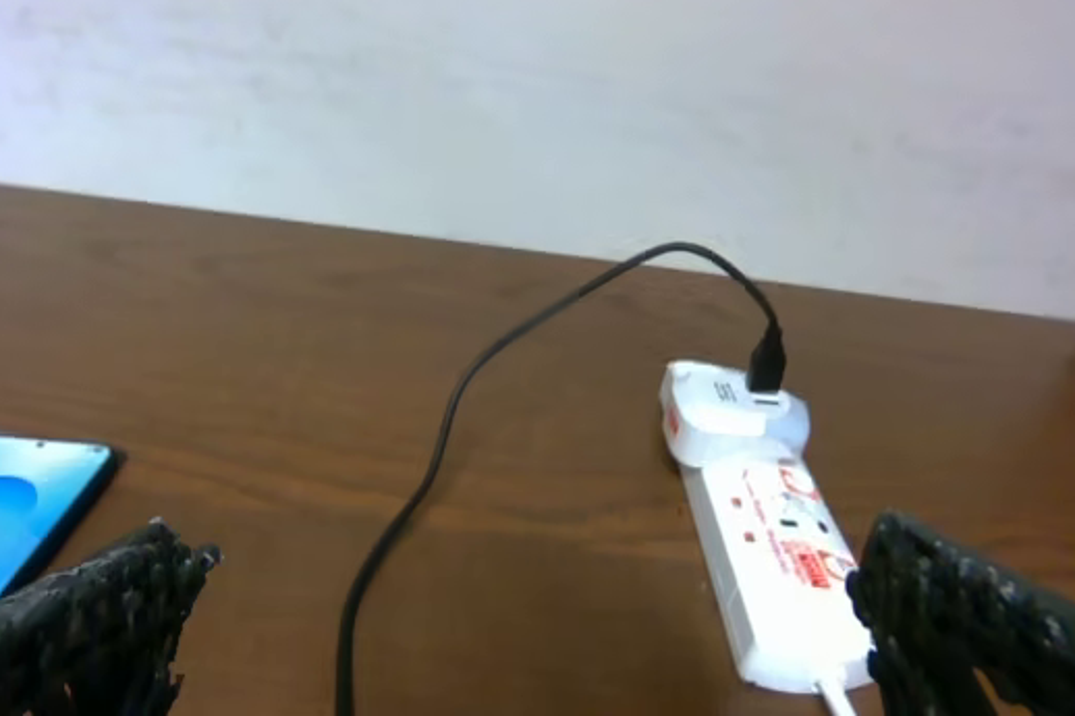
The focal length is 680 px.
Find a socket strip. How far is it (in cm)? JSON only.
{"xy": [777, 551], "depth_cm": 30.6}
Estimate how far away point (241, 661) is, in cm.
26.2
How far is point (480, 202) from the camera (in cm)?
61.5
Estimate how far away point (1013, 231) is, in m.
0.601
